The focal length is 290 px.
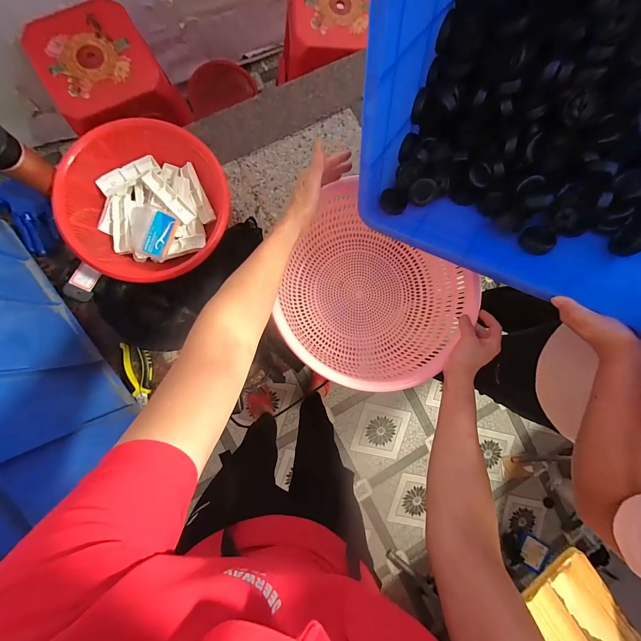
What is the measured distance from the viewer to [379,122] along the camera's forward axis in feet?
1.243

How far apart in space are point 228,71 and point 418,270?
1.213m

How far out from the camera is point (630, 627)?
2.735 feet

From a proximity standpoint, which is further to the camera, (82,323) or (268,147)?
(268,147)

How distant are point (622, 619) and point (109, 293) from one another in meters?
1.595

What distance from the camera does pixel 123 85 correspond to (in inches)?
32.41

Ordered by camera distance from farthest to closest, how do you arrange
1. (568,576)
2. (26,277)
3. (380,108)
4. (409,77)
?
(568,576)
(26,277)
(409,77)
(380,108)

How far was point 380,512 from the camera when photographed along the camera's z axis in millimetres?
1301

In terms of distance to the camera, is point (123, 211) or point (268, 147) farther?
point (268, 147)

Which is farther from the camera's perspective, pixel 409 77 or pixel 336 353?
pixel 336 353

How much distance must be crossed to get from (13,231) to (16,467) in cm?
52.3

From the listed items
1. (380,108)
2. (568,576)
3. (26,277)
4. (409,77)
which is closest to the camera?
(380,108)

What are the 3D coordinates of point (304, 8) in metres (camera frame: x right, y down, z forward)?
(-0.048, -0.929, 0.865)

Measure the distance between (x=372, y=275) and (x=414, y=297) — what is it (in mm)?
110

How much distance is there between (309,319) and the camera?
0.628 meters

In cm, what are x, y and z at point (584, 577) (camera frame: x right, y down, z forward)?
(74.8, 72.8, 82.4)

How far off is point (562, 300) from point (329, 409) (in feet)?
3.274

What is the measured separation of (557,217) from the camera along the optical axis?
17.00 inches

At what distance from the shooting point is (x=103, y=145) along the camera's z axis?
0.547m

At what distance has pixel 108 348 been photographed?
60.2cm

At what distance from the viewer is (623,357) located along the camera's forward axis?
1.215ft

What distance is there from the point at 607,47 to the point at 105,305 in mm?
904

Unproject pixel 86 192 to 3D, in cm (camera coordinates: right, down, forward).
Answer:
(-43.9, -24.0, 54.6)
